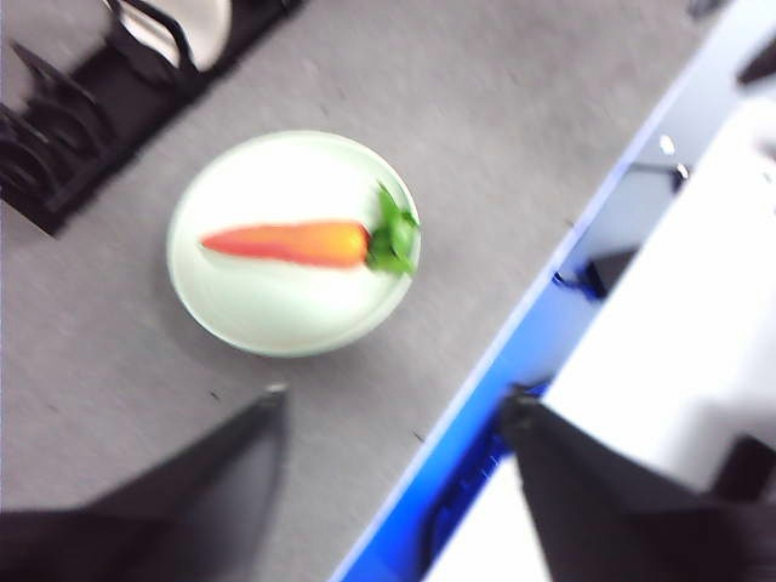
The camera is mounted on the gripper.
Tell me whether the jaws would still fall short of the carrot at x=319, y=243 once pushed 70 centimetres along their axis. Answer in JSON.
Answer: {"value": false}
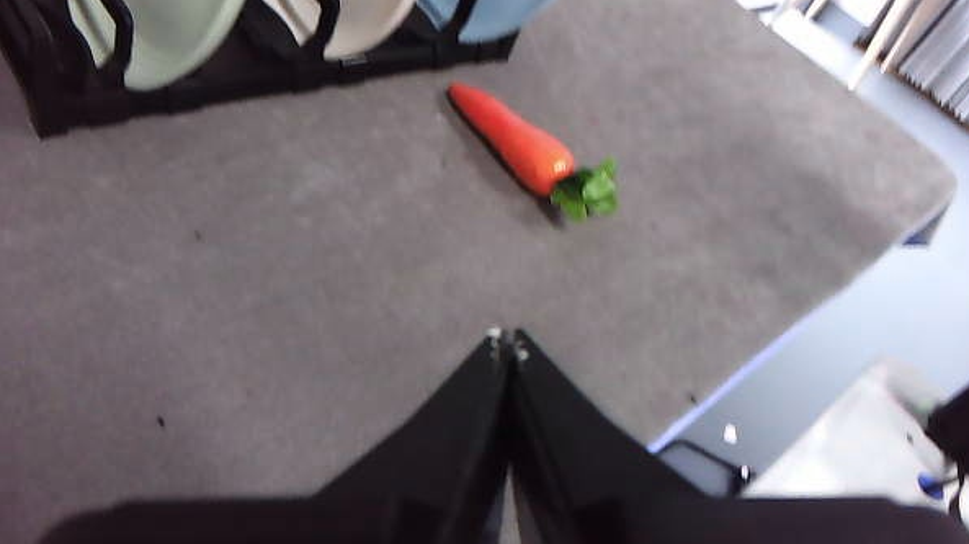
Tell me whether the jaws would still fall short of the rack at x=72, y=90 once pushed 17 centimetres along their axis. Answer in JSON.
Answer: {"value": true}
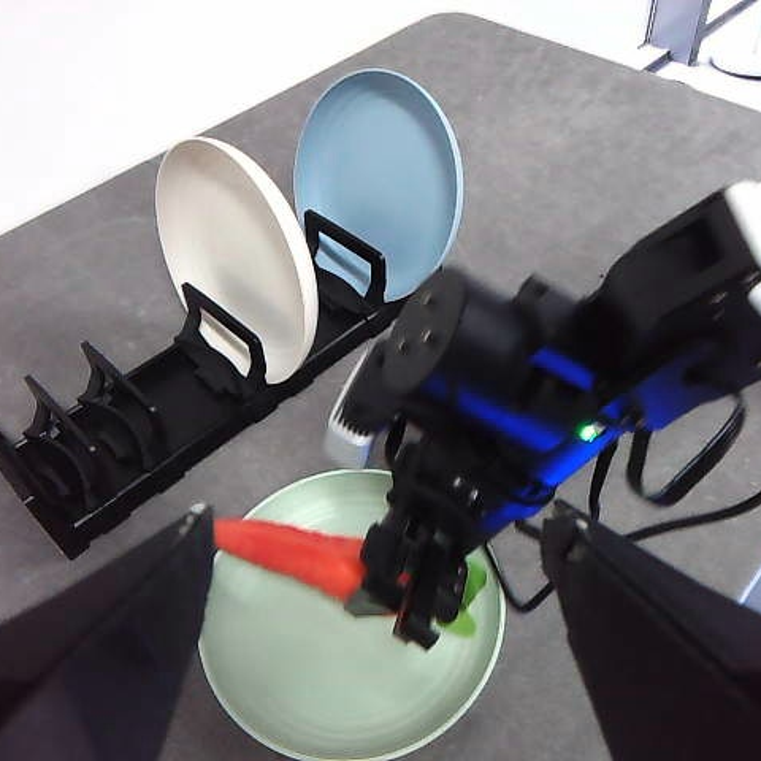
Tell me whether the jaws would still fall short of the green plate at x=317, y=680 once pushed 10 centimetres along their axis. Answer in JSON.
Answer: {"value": true}
